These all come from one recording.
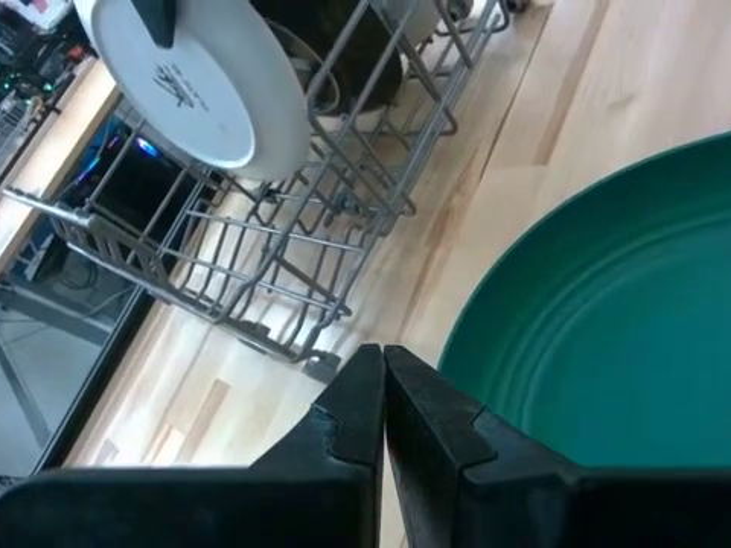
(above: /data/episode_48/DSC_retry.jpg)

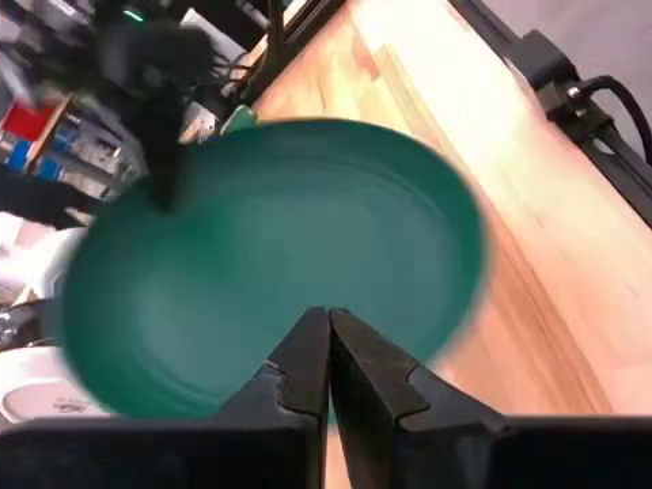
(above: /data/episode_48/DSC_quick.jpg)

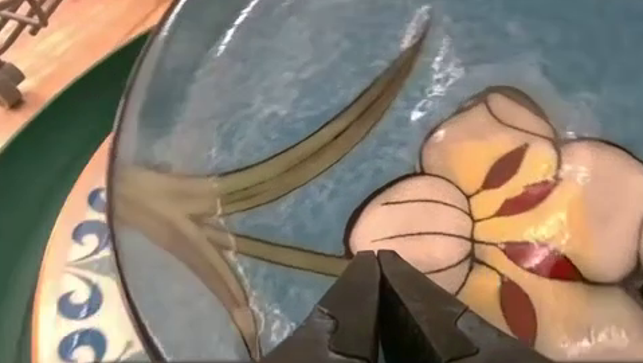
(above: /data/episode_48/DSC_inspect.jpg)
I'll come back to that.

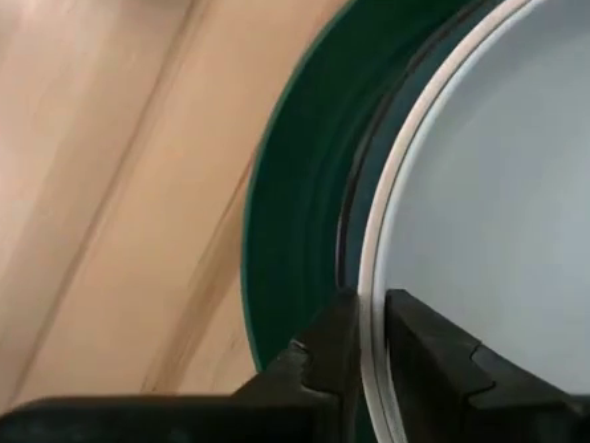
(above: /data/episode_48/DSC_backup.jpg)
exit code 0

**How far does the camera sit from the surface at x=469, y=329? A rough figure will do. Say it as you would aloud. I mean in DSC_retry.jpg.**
two hundred forty-three millimetres

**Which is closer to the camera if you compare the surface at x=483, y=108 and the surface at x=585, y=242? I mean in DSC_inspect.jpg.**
the surface at x=585, y=242

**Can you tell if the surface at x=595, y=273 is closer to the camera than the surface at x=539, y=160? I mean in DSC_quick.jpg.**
yes

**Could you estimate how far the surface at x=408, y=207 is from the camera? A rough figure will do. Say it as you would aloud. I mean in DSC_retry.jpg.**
three hundred sixty-three millimetres

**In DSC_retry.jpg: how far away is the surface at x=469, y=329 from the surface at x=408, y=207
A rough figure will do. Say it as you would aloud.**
one hundred forty-three millimetres

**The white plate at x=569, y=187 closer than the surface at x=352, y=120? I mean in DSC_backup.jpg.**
yes

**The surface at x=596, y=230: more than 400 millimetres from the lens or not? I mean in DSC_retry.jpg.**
no

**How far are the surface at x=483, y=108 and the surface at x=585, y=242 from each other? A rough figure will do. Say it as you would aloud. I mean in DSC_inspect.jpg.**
fifty millimetres

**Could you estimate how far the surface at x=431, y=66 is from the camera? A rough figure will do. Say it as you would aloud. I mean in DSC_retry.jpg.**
four hundred thirty-three millimetres

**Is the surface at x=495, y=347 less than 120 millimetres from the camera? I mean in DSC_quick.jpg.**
no

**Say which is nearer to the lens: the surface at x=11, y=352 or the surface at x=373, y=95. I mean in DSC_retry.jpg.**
the surface at x=373, y=95

